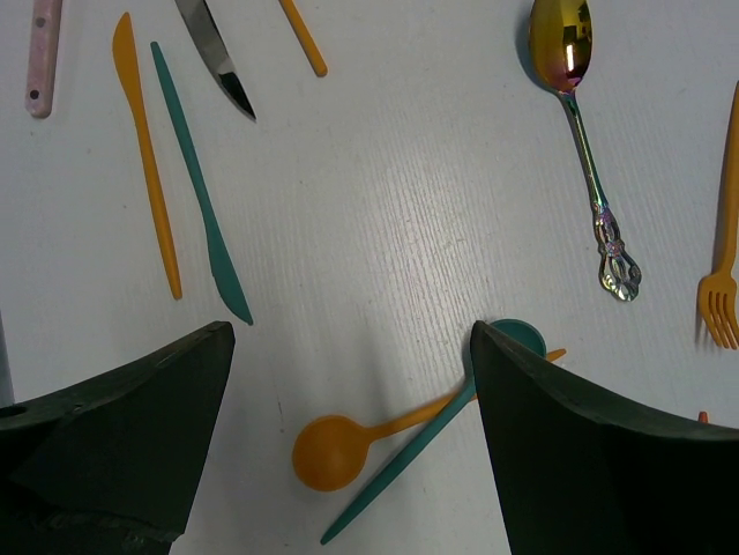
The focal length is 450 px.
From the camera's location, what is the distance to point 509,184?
28.8cm

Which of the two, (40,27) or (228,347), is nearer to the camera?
(228,347)

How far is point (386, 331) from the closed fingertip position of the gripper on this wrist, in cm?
13.1

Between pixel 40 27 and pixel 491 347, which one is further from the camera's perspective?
pixel 40 27

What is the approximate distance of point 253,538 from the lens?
0.27 m

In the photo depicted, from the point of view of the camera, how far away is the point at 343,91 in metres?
0.29

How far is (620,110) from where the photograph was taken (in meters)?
0.29

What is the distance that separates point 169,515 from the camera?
0.341ft

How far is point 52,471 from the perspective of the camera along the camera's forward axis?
6.5cm

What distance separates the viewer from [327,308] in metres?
0.28

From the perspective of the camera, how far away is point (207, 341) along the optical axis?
12.6 centimetres

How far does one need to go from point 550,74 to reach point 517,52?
2.8 cm

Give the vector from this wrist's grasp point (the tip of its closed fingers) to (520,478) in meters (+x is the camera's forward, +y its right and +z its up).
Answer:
(-0.047, 0.041, -0.028)

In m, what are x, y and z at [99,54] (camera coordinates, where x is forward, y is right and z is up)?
(0.289, -0.175, 0.148)

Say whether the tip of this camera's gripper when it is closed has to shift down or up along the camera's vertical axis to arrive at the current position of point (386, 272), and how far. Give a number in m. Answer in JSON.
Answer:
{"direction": "up", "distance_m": 0.024}

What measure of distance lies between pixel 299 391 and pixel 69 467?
8.24 inches

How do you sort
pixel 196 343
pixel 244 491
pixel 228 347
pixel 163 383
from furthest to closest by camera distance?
pixel 244 491 > pixel 228 347 > pixel 196 343 > pixel 163 383

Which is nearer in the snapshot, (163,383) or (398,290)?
(163,383)

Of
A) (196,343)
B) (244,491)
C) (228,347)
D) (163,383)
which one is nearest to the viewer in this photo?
(163,383)

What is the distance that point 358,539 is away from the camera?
0.881 feet

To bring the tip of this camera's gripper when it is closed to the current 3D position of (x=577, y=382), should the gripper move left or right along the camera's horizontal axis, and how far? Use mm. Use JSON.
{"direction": "right", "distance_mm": 50}

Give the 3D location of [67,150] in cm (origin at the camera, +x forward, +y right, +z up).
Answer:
(28.4, -19.2, 8.5)

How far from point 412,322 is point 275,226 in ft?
0.34

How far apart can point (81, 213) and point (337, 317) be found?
174 mm

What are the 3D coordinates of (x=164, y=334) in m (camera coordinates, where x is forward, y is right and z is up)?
(0.276, -0.126, -0.031)

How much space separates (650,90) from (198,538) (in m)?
0.40

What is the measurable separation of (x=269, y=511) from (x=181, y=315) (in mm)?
130
